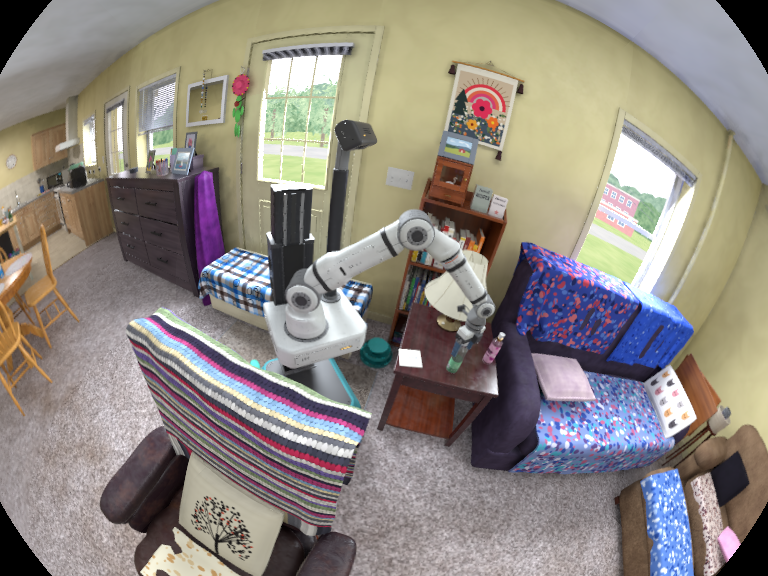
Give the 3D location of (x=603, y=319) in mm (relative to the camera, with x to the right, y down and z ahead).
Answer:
(1322, 190, 1205)

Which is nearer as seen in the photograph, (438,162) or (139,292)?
(438,162)

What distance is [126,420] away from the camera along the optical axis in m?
0.91

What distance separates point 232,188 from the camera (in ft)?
5.95

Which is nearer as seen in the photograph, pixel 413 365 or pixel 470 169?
pixel 413 365

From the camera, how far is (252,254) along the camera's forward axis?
6.336ft

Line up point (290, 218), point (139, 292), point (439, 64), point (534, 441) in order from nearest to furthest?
point (290, 218)
point (534, 441)
point (439, 64)
point (139, 292)

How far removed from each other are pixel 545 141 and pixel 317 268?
56.87 inches

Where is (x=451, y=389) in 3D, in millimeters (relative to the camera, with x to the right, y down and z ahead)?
(285, 429, 1040)

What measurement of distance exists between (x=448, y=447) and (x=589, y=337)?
3.597 feet

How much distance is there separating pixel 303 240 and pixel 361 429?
0.70 meters

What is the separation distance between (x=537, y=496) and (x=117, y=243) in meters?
5.23

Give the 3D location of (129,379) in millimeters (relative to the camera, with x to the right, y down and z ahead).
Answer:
(-1722, 619, 1123)

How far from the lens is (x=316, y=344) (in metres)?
0.87

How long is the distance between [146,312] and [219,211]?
1.11m

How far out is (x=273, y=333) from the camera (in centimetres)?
87.0

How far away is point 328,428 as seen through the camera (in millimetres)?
366

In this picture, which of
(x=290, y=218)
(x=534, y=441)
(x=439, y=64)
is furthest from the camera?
(x=439, y=64)

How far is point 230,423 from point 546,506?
5.539ft

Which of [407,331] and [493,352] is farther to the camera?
[407,331]

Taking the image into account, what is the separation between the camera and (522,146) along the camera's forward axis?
1235 millimetres

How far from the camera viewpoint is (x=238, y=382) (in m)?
0.40

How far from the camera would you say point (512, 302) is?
139.1 centimetres
